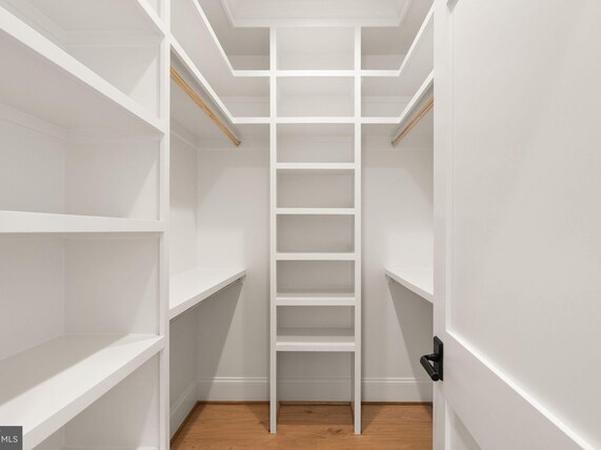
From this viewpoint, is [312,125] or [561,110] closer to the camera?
[561,110]

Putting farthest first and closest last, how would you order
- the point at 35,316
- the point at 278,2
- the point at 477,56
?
1. the point at 278,2
2. the point at 35,316
3. the point at 477,56

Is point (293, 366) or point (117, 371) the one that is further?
point (293, 366)

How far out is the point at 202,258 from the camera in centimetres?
237

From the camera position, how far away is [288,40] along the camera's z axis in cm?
208

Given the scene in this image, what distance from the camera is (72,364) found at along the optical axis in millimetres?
803

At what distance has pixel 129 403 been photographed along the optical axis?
1.01 meters

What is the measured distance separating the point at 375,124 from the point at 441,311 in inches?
55.6

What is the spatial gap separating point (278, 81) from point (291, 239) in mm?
954

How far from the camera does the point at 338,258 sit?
1988 mm

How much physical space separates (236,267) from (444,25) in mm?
1850

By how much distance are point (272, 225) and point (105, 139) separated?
106cm

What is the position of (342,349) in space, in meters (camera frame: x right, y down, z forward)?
(0.22, 0.66, 1.95)

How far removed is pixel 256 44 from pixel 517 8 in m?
1.95

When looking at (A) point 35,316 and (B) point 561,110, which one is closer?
(B) point 561,110

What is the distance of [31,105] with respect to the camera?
814 mm

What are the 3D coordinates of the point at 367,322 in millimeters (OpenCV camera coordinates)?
(431, 626, 2373)

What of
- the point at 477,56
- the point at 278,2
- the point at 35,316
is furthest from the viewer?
the point at 278,2

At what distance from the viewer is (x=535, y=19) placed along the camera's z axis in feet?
1.68

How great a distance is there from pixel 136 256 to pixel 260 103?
1607 mm

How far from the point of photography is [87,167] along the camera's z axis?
39.2 inches

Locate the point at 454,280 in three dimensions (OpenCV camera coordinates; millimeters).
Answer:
(330, 119, 801)

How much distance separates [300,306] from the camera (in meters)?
2.34
